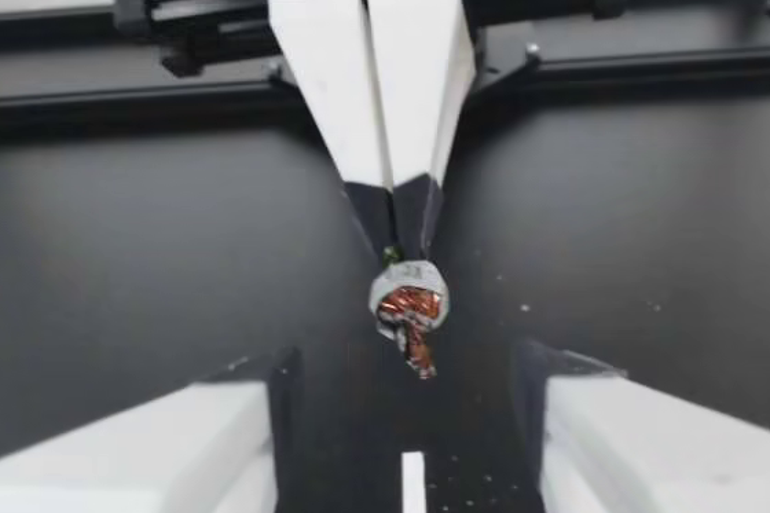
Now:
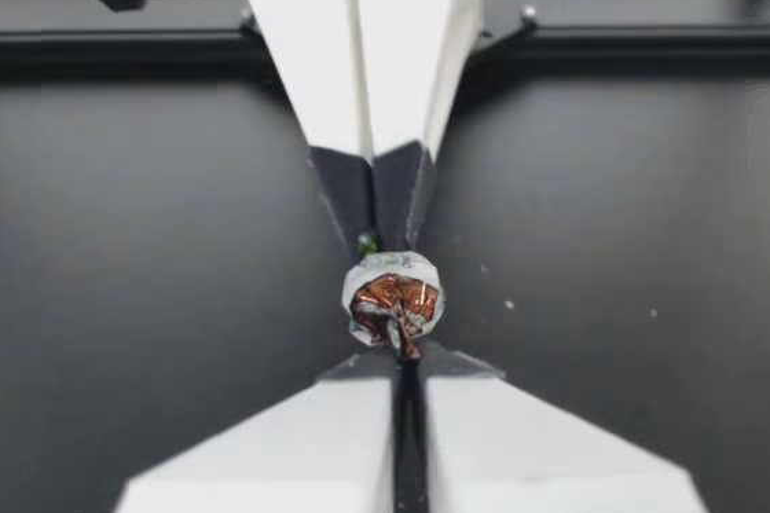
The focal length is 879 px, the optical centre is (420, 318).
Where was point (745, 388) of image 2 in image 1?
[747, 370]
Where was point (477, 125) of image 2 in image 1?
[490, 152]
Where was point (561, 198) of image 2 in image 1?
[570, 212]
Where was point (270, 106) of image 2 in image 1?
[300, 149]
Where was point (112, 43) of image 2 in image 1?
[153, 100]
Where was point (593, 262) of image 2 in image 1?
[601, 266]
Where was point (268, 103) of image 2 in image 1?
[299, 147]
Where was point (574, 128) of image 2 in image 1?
[580, 150]
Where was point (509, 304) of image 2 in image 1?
[524, 307]
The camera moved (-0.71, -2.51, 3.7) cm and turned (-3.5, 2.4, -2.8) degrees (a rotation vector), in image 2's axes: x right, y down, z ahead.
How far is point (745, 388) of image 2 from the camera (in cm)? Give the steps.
Same point in image 1: (747, 370)
Lens distortion: small
With the camera's turn undone = (747, 370) rotated by (3.5, -2.4, 2.8) degrees = (703, 331)
Shift in y = 331 - 388 = -57 px
Pixels from centre = 331 - 318 = 13 px
Depth = (focal length × move down - pixels from centre × move ahead) / shift = (879 × (-2.51) - 13 × 3.7) / (-57) = (-2206.29 - 48.1) / (-57) = -2254.39 / (-57) = 39.6 cm
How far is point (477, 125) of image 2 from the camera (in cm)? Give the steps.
Same point in image 1: (490, 152)
Lens distortion: small
With the camera's turn undone = (490, 152) rotated by (3.5, -2.4, 2.8) degrees = (463, 99)
Shift in y = 99 - 125 = -26 px
Pixels from centre = 99 - 318 = -219 px
Depth = (focal length × move down - pixels from centre × move ahead) / shift = (879 × (-2.51) - (-219) × 3.7) / (-26) = (-2206.29 - (-810.3)) / (-26) = -1395.99 / (-26) = 53.7 cm
